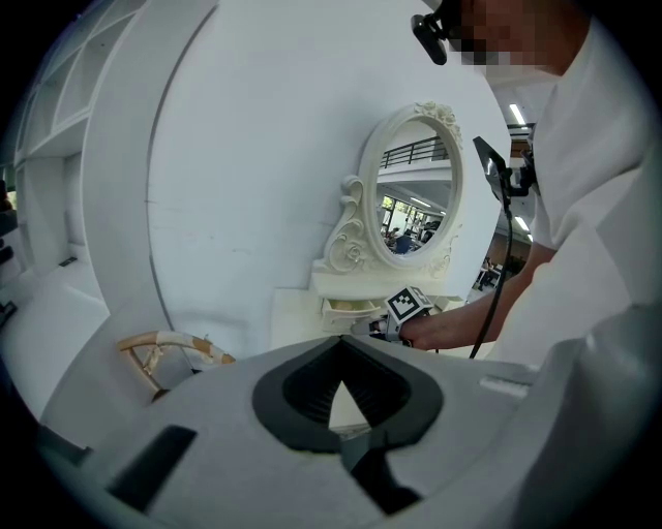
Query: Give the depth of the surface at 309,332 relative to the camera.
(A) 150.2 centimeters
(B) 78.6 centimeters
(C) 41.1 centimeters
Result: (C) 41.1 centimeters
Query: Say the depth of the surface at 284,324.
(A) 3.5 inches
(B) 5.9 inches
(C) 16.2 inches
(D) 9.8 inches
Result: (C) 16.2 inches
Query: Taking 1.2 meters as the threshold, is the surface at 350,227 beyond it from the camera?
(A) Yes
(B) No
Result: (B) No
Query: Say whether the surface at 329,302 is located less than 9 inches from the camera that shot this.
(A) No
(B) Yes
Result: (A) No
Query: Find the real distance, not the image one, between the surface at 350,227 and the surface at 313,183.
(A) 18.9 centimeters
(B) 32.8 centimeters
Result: (A) 18.9 centimeters
